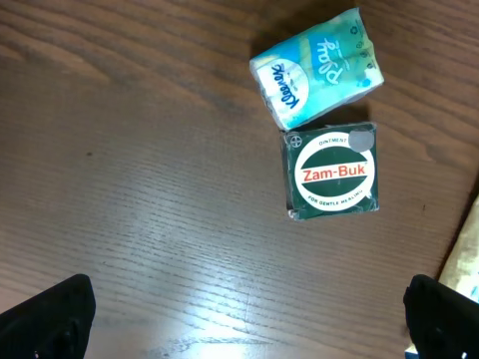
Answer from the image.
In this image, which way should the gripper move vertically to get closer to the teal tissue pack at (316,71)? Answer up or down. Up
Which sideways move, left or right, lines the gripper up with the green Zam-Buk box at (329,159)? Right
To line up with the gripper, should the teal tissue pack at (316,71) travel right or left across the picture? Left
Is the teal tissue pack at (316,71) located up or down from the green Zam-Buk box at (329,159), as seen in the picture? Up
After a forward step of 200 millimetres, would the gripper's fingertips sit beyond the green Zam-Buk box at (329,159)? Yes
